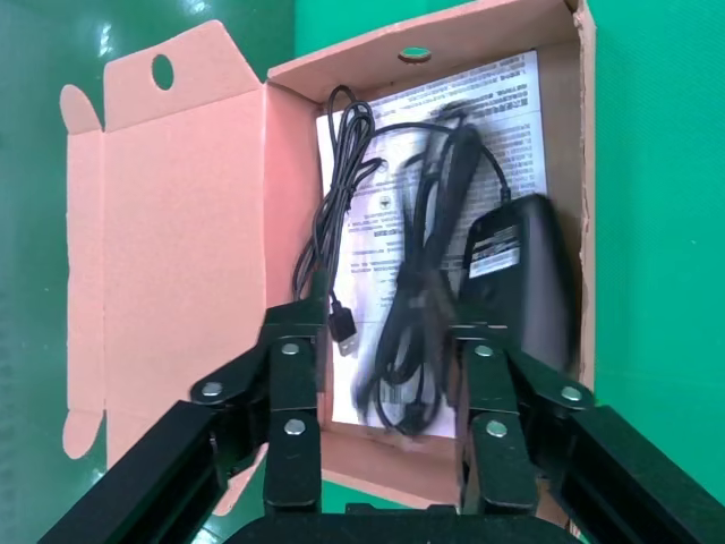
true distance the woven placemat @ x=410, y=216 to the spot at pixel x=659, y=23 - no woven placemat visible
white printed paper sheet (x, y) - x=503, y=112
